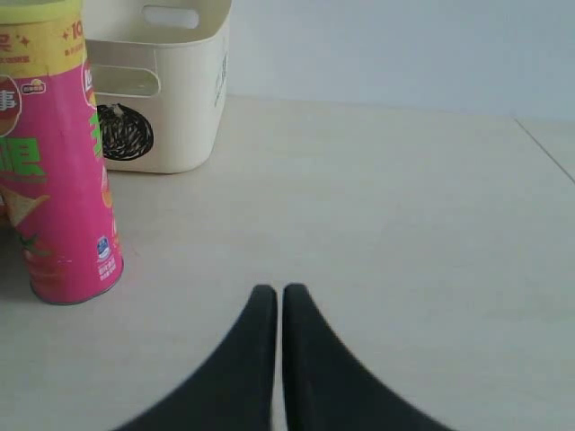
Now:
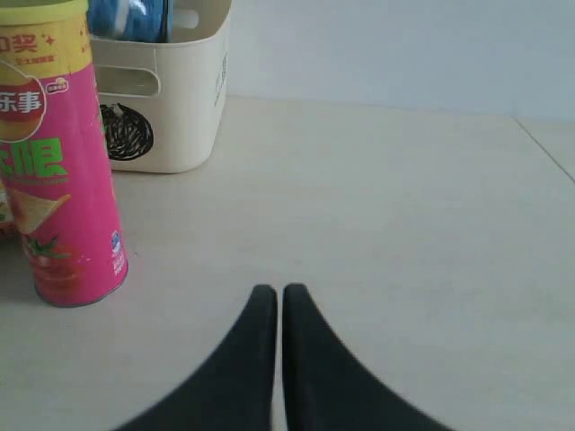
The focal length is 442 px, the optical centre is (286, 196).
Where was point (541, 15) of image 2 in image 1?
[542, 16]
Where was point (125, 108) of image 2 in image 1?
[125, 108]
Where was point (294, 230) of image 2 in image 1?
[293, 230]
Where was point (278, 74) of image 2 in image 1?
[279, 74]
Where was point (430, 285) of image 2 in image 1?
[429, 286]
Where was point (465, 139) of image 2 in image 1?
[465, 140]
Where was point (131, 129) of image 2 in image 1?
[131, 129]
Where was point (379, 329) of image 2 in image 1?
[378, 331]
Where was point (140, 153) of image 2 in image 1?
[140, 153]
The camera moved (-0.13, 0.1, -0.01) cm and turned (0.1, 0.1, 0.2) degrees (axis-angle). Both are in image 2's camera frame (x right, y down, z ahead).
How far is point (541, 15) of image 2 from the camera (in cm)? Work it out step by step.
In image 1: (542, 16)
Lens distortion: small
With the camera's turn undone = (542, 16) rotated by (-0.1, -0.1, -0.2) degrees = (540, 16)
Disparity in x = 540 - 541 = -1 px, too small to triangulate
Estimated depth ≈ 57.9 cm
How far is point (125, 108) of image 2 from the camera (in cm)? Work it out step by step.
In image 1: (125, 108)
Lens distortion: small
With the camera's turn undone = (125, 108) rotated by (-0.1, -0.1, -0.2) degrees = (124, 109)
Disparity in x = 124 - 125 = -1 px, too small to triangulate
Estimated depth ≈ 41.9 cm
